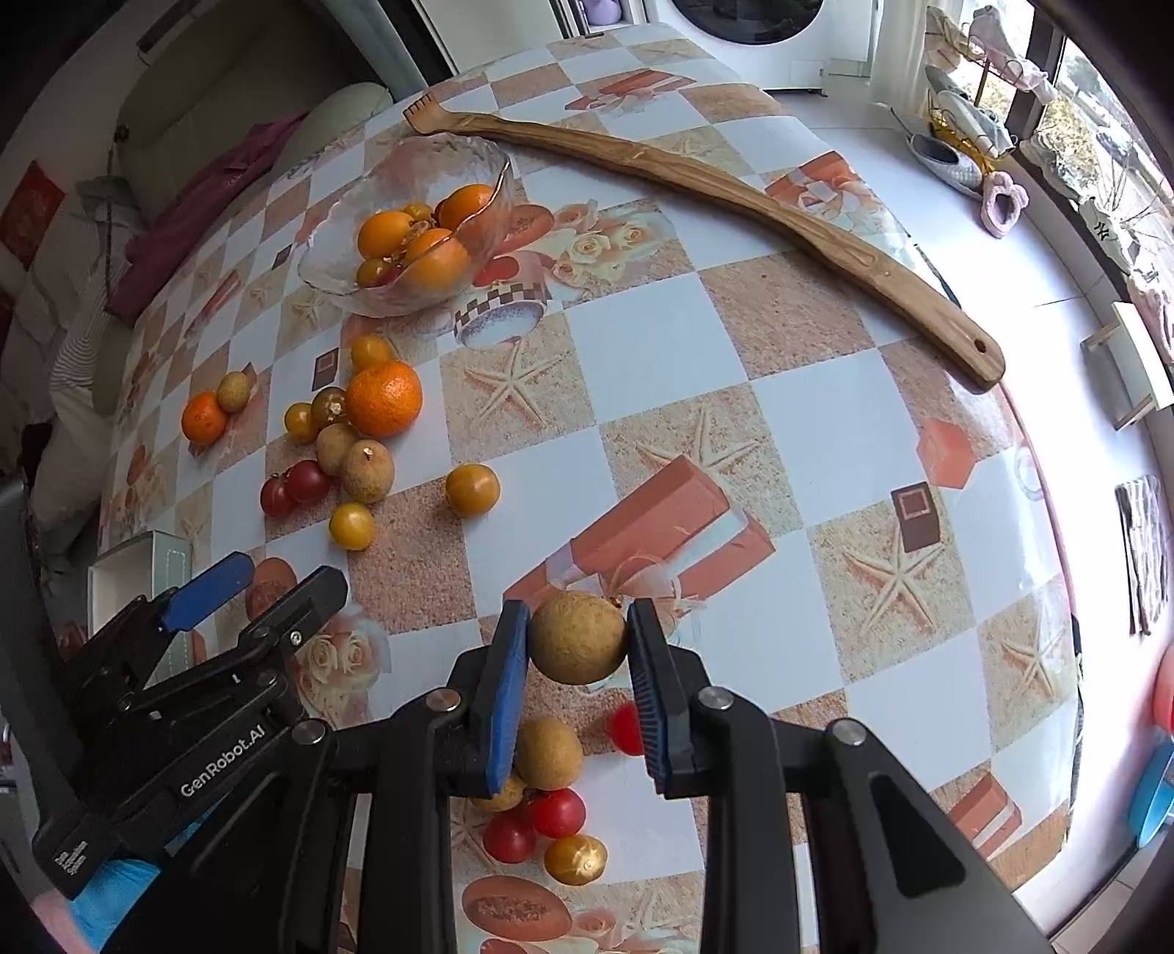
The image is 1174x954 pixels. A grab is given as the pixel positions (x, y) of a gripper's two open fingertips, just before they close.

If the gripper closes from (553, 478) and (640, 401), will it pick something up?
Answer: No

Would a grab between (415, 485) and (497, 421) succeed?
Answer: No

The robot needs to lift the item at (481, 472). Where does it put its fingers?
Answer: [[437, 500], [528, 487]]

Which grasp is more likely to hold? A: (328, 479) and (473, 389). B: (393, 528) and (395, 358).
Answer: B

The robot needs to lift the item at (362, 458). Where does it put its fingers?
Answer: [[384, 530], [406, 355]]

